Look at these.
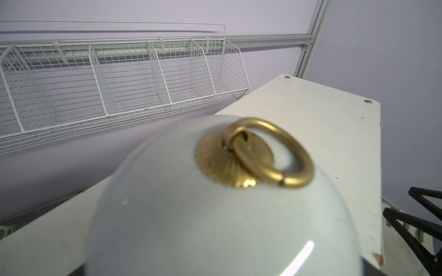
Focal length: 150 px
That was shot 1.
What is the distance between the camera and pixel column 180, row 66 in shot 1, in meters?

0.446

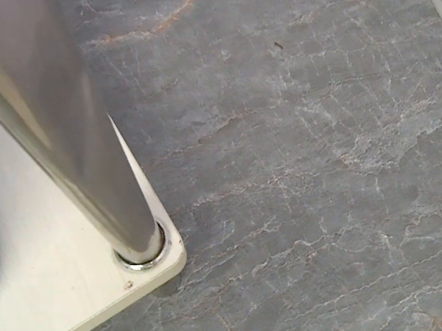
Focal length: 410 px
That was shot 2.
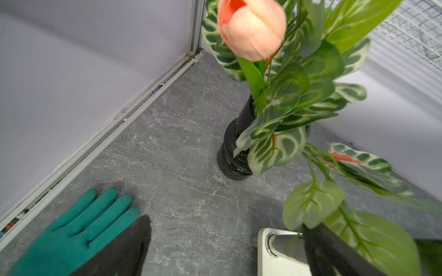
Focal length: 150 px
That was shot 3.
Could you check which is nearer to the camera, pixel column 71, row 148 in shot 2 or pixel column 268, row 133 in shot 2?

pixel column 71, row 148 in shot 2

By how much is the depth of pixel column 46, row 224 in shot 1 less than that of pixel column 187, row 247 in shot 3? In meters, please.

0.153

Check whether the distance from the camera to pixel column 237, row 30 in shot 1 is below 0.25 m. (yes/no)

No.

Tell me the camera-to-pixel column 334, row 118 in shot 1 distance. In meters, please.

0.236

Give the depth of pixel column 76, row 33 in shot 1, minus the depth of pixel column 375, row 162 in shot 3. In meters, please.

0.175

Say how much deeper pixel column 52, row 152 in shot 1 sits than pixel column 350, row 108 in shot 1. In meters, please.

0.148

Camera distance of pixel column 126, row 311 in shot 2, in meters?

0.274

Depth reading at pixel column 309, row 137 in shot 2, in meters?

0.340

